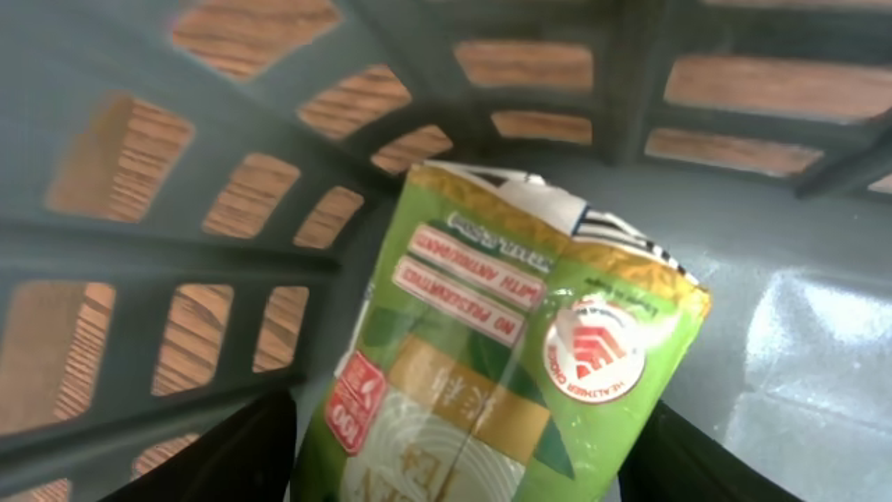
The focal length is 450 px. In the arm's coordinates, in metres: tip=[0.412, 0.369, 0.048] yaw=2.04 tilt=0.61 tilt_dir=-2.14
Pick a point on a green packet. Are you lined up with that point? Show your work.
Green packet: at (516, 347)
Going straight down, the gripper lands at: (443, 413)
Error right in the image ≈ 0.021 m
Error up in the image ≈ 0.019 m
Image right, in the arm's axes = (cos(yaw), sin(yaw)) = (cos(2.04), sin(2.04)) = (-0.452, 0.892)
Image up, in the arm's axes = (-sin(yaw), cos(yaw)) = (-0.892, -0.452)
Move = error right × image right + error up × image up = 0.021 × (-0.452, 0.892) + 0.019 × (-0.892, -0.452) = (-0.026, 0.010) m
Goal = tip + move = (0.412, 0.369) + (-0.026, 0.010) = (0.386, 0.379) m
Distance to move = √((-0.026)² + 0.010²) = 0.028 m
Lined up (within 0.02 m)? 0.028 ≥ 0.02, so no
